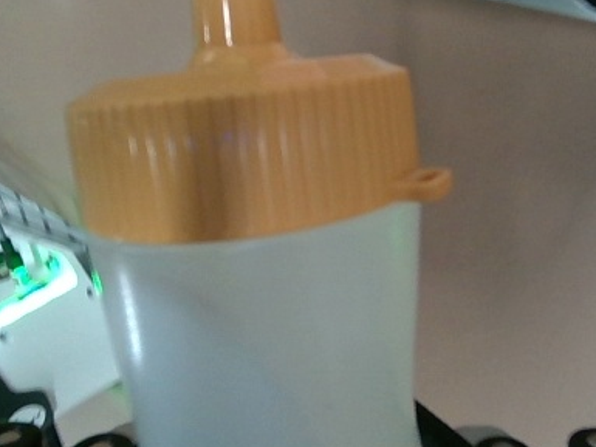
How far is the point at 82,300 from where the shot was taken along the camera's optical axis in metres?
0.59

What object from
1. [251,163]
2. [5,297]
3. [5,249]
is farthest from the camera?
[5,249]

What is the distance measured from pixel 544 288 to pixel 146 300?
10.04 inches

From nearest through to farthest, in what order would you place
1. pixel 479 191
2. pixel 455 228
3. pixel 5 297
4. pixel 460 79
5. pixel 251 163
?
pixel 251 163 → pixel 460 79 → pixel 479 191 → pixel 455 228 → pixel 5 297

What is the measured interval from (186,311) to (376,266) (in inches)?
1.30

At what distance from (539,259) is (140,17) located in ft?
0.93

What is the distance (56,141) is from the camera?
0.53 meters

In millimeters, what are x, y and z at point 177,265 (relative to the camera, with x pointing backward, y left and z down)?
(-87, 17, 6)

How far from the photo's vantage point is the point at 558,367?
1.047 feet

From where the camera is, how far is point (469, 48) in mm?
259

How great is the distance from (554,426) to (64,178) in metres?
0.45

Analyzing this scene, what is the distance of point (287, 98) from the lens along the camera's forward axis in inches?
3.08

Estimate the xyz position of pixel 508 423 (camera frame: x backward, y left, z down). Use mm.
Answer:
(-365, -129, 122)

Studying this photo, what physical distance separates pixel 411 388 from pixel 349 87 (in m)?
0.07

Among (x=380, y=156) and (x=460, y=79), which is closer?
(x=380, y=156)

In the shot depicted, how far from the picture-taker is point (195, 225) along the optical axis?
82 millimetres

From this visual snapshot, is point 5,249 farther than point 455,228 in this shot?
Yes

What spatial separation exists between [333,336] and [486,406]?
312 millimetres

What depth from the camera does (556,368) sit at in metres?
0.32

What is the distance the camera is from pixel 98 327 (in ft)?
1.94

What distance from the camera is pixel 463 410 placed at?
1.260 feet

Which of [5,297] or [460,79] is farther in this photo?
[5,297]

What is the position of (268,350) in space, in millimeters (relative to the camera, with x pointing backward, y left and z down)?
(-93, 4, 19)
